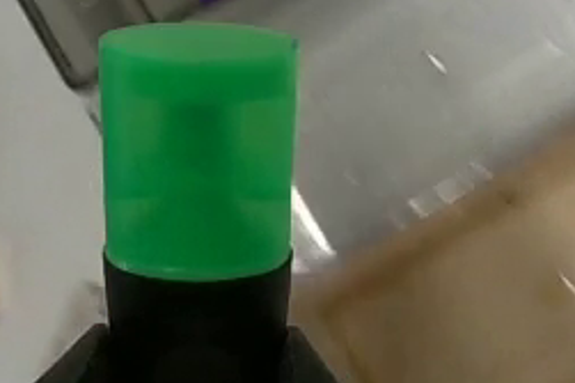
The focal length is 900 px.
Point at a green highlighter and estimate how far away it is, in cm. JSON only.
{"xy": [198, 95], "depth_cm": 10.7}
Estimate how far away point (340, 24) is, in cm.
29.8
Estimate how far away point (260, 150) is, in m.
0.11
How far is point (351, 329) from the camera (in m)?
0.31
